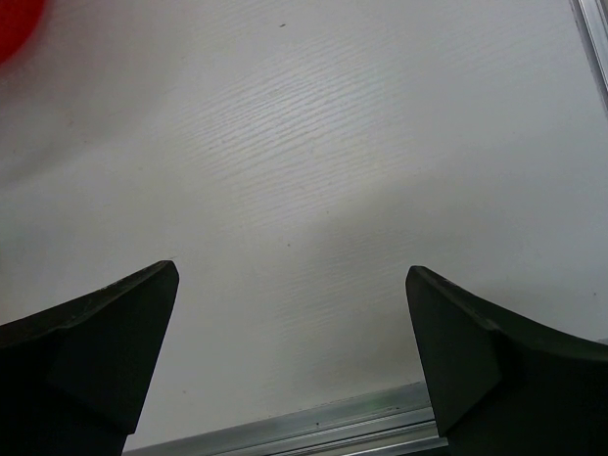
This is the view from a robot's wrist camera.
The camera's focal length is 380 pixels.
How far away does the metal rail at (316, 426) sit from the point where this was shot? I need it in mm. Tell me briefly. Roughly 325 millimeters.
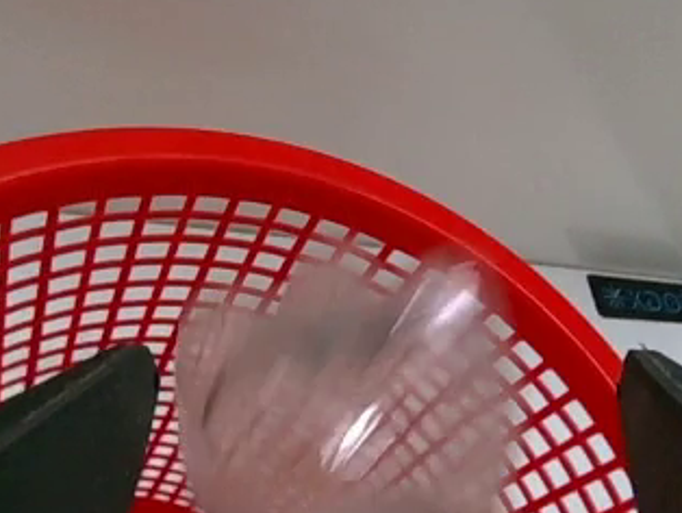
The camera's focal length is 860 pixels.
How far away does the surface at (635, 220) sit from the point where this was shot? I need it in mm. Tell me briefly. Roughly 574 millimeters.
